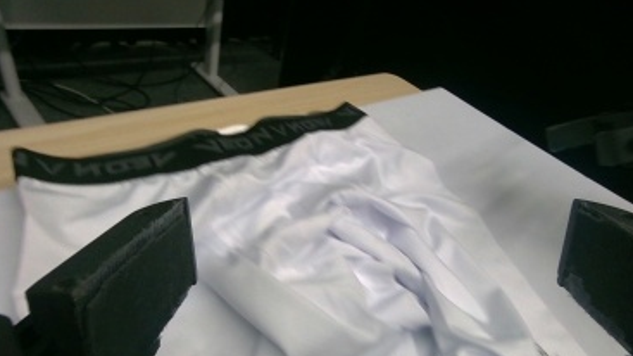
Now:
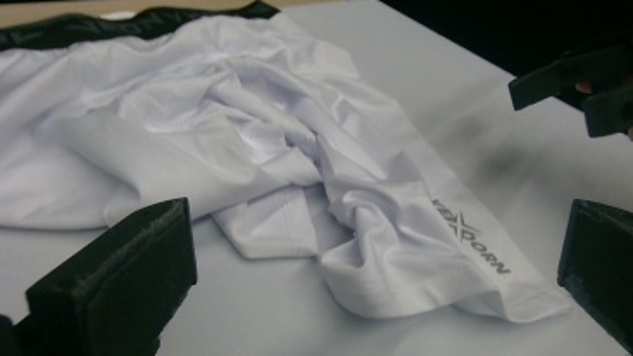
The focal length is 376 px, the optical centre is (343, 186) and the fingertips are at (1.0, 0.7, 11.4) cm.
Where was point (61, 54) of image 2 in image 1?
[193, 179]
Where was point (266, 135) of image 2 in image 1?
[377, 273]
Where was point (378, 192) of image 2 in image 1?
[492, 352]
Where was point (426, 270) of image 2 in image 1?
out of view
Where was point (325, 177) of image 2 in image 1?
[434, 323]
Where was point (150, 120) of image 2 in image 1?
[281, 263]
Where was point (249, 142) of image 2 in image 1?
[361, 280]
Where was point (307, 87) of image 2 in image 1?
[407, 214]
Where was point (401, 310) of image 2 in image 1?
out of view
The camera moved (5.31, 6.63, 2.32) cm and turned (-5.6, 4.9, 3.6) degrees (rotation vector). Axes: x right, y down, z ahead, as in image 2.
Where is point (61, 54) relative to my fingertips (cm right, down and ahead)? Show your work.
Same point in image 1: (193, 179)
Lens distortion: small
With the camera's turn undone = (193, 179) rotated by (5.6, -4.9, -3.6) degrees = (152, 152)
Parallax in y = 152 − 54 = 98 px
Pixels from centre = 152 − 186 = -34 px
Depth = (focal length × move down − pixels from centre × move ahead) / parallax = (376 × 6.63 − (-34) × 2.32) / 98 = (2492.88 − (-78.88)) / 98 = 2571.76 / 98 = 26.2 cm
Right of the camera ≈ -19.9 cm
Down from the camera ≈ -9.3 cm
Offset = (right, down, depth) − fingertips = (-19.9, -9.3, 26.2) − (1.0, 0.7, 11.4) = (-20.9, -10.0, 14.8) cm
Between the fingers? no
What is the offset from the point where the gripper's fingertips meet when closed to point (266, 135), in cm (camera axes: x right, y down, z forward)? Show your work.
Same point in image 1: (377, 273)
Lens distortion: small
With the camera's turn undone = (377, 273) rotated by (5.6, -4.9, -3.6) degrees = (349, 233)
Parallax in y = 233 − 135 = 98 px
Pixels from centre = 233 − 186 = 47 px
Depth = (focal length × move down − pixels from centre × move ahead) / parallax = (376 × 6.63 − 47 × 2.32) / 98 = (2492.88 − 109.04) / 98 = 2383.84 / 98 = 24.3 cm
Right of the camera = (x − centre x) × depth / focal length = (266 − 343) × 24.3 / 376 = -5.0 cm
Down from the camera = (y − centre y) × depth / focal length = (135 − 186) × 24.3 / 376 = -3.3 cm
Offset = (right, down, depth) − fingertips = (-5.0, -3.3, 24.3) − (1.0, 0.7, 11.4) = (-6.0, -4.0, 12.9) cm
Between the fingers? no
